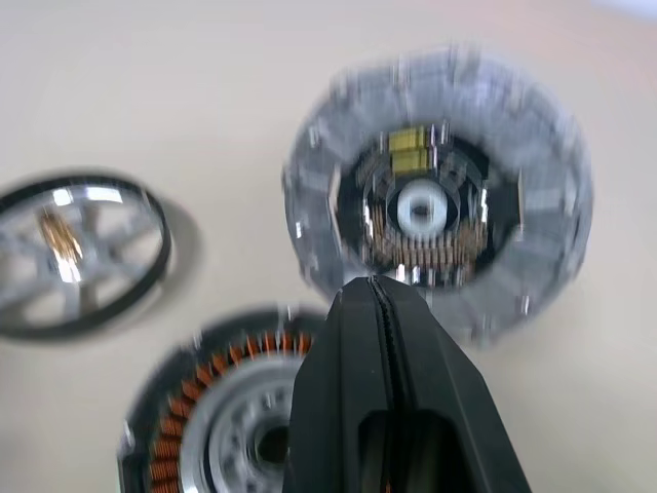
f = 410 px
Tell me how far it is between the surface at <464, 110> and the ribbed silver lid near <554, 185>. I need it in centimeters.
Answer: 3.2 cm.
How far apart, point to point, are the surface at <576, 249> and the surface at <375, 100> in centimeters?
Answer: 7.1 cm.
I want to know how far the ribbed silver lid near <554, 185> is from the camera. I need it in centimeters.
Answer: 11.0 cm.
